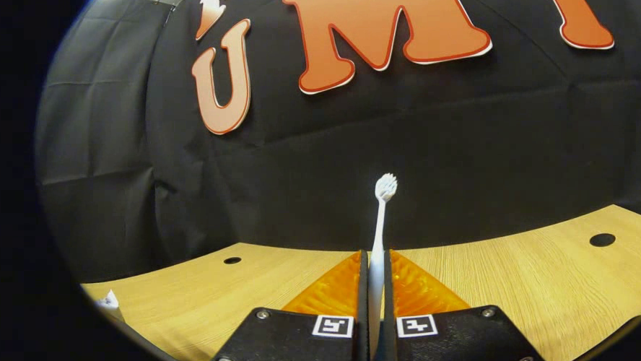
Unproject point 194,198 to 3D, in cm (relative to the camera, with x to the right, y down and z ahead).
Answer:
(-43.1, 8.0, 69.9)

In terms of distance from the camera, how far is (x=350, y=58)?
356mm

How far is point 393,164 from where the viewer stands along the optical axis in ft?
1.298

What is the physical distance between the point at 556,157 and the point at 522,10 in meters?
0.310

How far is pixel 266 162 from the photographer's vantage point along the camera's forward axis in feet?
1.771

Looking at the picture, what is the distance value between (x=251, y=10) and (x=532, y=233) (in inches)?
34.22

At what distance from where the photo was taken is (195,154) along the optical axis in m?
0.686

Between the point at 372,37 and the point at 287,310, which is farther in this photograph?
the point at 372,37

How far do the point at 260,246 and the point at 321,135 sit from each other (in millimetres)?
449

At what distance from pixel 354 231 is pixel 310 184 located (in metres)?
0.149

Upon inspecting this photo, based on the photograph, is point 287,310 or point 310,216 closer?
point 287,310

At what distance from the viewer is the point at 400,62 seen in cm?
31.9

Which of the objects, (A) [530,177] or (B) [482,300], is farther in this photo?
(A) [530,177]

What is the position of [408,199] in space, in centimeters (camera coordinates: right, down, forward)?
(16.0, 4.3, 40.7)

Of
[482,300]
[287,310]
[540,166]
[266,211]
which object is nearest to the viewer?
[287,310]

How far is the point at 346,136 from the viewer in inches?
16.49

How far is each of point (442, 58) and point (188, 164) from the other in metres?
0.773

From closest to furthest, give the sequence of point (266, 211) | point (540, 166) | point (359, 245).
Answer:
point (540, 166)
point (359, 245)
point (266, 211)

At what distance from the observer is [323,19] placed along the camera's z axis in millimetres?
345

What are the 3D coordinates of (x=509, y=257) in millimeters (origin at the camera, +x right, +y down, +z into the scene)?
(301, 162, 271)

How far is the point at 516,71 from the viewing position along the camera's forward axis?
0.225m

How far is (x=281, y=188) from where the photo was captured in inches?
21.41

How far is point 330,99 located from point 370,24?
17.7cm
